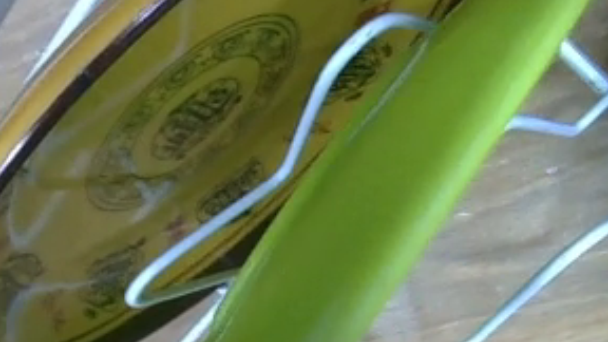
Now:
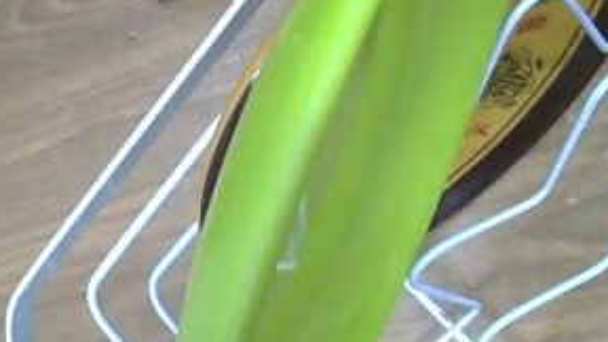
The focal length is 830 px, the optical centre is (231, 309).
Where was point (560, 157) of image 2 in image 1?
hidden
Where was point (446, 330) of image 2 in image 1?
out of view
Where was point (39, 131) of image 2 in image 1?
out of view
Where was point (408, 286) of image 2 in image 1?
hidden
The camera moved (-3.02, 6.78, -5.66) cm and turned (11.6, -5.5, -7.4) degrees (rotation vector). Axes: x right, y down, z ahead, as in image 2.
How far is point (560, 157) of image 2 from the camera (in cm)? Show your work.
Same point in image 1: hidden, so can't triangulate
Estimated depth: about 28.2 cm
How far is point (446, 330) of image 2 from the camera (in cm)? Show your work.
Same point in image 1: out of view, so can't triangulate
Estimated depth: about 31.1 cm
